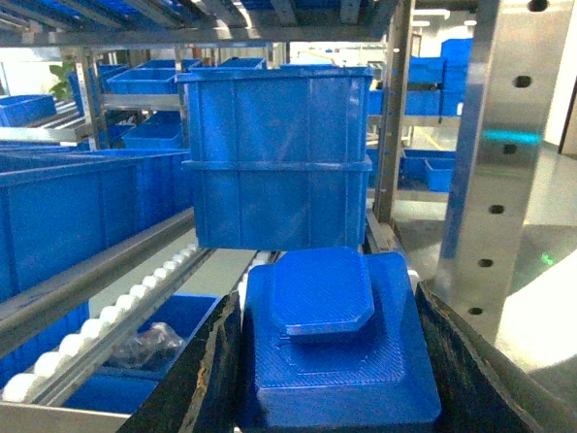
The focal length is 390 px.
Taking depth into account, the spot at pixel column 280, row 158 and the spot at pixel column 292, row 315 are 65.9 cm apart.
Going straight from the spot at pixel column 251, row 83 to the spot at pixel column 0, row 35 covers 95.2 cm.
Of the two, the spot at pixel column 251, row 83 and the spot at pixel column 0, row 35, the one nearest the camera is the spot at pixel column 251, row 83.
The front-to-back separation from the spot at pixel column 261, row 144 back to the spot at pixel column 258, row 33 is 33.7 cm.
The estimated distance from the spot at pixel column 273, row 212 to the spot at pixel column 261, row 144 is 13.3 cm.
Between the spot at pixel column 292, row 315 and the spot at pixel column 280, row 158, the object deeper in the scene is the spot at pixel column 280, row 158.
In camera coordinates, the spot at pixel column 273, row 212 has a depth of 76.6 cm.
